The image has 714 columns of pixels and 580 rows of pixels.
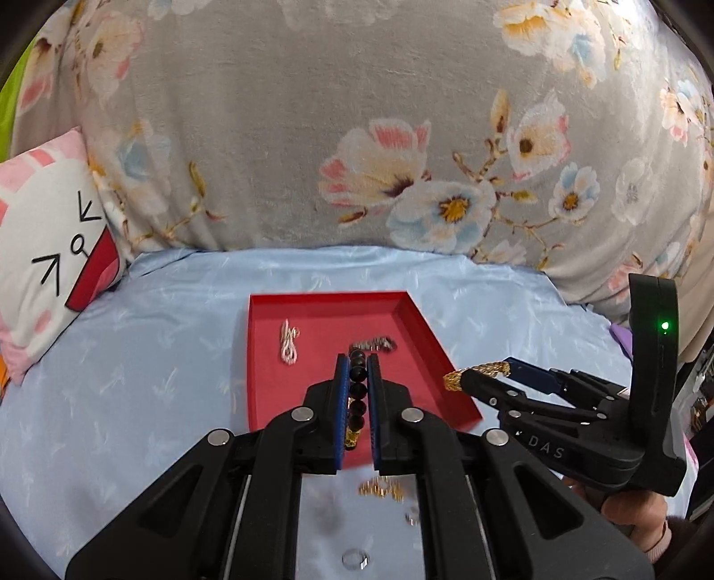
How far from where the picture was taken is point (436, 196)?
47.4 centimetres

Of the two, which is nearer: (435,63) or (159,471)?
(159,471)

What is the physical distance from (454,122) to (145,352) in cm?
57.9

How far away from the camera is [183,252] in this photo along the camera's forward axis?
459 mm

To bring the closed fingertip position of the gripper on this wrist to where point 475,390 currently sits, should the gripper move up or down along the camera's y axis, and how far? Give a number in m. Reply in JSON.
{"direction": "down", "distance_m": 0.033}

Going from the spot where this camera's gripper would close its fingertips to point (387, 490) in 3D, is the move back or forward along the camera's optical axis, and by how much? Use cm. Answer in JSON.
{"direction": "forward", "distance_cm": 9.1}

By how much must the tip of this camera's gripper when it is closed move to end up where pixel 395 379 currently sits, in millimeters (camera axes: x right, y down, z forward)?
(50, 84, 216)

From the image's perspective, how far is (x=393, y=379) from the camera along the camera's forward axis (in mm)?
346

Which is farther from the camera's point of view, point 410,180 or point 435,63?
point 410,180

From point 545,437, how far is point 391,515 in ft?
0.631

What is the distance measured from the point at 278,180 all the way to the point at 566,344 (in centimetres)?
66.9

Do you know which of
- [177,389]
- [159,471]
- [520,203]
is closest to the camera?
[159,471]

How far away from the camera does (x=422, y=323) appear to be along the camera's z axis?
385 mm

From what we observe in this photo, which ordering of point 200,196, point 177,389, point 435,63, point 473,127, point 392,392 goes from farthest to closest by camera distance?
1. point 200,196
2. point 473,127
3. point 435,63
4. point 177,389
5. point 392,392

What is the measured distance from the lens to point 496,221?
524 millimetres

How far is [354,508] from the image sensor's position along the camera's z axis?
202mm

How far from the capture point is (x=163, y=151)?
1.084ft

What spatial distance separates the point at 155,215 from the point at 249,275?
0.241 metres

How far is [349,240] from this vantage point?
0.534 metres

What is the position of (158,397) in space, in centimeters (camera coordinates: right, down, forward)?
(-23.8, 12.9, 24.7)

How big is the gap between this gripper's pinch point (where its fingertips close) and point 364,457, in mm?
169

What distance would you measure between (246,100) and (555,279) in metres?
0.794

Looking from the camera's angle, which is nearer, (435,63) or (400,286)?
(435,63)

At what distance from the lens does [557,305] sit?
57.0 cm

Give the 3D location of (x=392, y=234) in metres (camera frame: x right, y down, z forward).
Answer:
(0.069, -0.110, 0.535)

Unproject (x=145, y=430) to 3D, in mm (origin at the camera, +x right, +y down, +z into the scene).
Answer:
(-236, 157, 207)

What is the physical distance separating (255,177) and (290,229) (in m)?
0.124
